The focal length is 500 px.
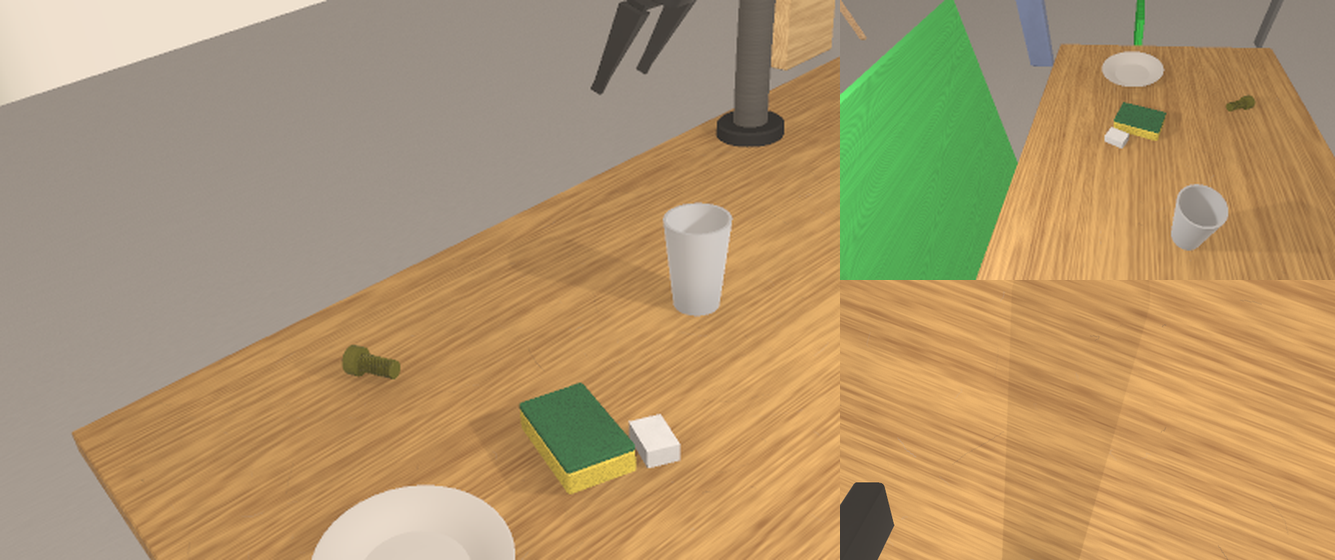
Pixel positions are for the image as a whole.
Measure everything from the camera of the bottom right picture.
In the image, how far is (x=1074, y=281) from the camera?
0.315 m

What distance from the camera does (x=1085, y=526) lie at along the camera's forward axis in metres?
0.328

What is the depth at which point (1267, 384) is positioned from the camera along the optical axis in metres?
0.300

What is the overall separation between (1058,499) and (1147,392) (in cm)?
9.2

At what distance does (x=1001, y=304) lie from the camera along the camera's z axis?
12.80 inches

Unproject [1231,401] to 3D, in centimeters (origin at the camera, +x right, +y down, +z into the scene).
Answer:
(8.9, -1.2, 30.5)

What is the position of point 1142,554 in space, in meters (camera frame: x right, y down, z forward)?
(0.036, 0.087, 0.323)

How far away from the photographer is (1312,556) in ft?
0.999

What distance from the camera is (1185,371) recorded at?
30.8 cm

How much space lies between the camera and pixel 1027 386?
0.327 metres

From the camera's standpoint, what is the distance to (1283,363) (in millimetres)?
298

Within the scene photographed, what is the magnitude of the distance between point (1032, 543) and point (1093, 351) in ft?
0.441

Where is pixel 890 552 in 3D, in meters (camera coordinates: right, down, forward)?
(-0.140, 0.094, 0.355)

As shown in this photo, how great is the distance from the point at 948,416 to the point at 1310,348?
235mm

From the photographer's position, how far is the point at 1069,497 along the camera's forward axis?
1.077 feet
